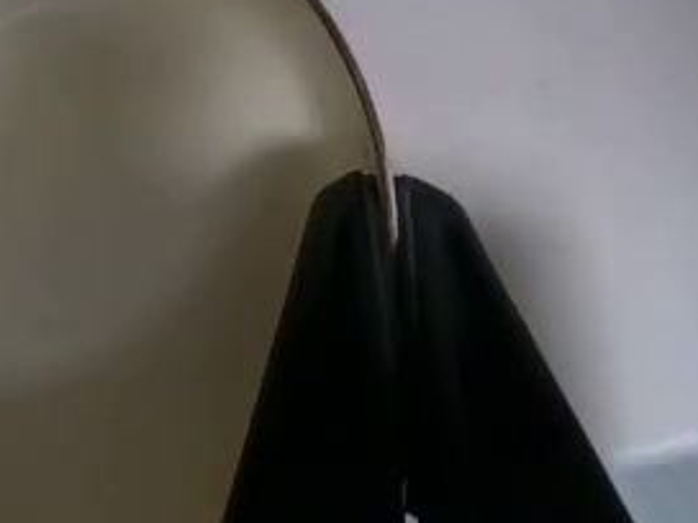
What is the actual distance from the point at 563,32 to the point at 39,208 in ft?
0.37

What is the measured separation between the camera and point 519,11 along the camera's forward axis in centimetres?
17.5

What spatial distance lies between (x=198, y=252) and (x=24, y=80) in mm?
53

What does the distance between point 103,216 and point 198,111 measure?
29 mm

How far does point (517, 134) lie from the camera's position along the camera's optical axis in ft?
0.56

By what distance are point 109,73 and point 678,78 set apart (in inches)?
4.47

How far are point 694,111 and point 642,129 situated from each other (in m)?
0.01

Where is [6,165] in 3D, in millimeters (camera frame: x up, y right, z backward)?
(20, -71, -173)

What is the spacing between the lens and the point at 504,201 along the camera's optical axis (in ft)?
0.56

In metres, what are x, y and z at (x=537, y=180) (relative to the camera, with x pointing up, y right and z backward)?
(0.016, 0.038, -0.170)

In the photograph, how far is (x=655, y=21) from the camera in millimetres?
169

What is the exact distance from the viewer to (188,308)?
0.544 feet

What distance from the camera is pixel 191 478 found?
0.531 ft

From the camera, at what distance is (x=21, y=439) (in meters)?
0.17

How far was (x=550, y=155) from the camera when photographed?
0.17 metres

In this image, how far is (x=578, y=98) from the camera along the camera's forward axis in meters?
0.17

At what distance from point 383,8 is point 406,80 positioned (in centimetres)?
1.7

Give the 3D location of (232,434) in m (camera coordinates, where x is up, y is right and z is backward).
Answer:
(-0.032, -0.022, -0.160)
